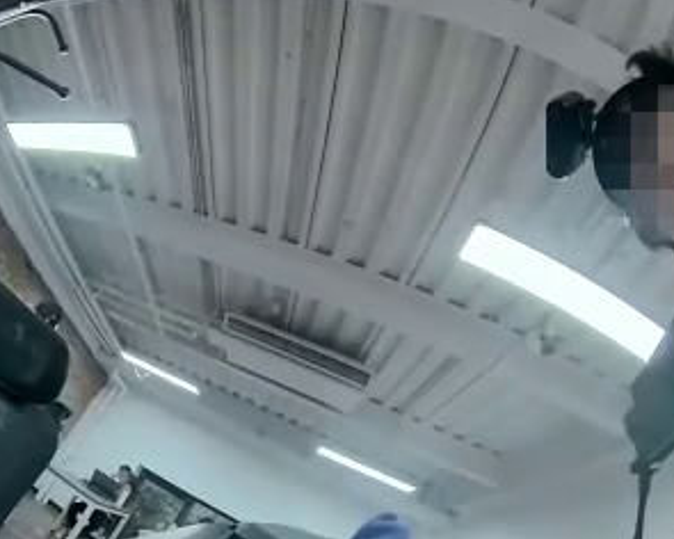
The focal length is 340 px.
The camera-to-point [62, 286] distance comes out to 3.0 meters.
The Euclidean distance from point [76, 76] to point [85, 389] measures 3.7 meters.
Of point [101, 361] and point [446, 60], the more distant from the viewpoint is point [101, 361].
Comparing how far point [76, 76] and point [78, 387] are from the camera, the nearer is point [76, 76].
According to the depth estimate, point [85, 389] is 3.5 meters from the camera.
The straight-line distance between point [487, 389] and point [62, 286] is 4.3 meters.
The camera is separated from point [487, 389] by 2.8 meters.
